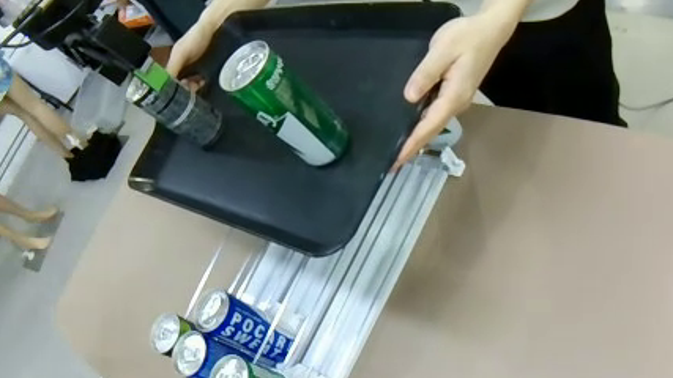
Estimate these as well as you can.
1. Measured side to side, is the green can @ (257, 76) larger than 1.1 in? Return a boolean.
true
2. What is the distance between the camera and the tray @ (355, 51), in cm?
Roughly 60.9 cm.
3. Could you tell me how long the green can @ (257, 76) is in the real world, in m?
It comes to about 0.141 m.
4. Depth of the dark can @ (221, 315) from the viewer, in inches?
That's 23.7 in.
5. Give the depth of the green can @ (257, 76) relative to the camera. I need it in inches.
Close to 18.4 in.
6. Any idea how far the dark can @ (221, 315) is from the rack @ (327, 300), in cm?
Looks like 15.4 cm.
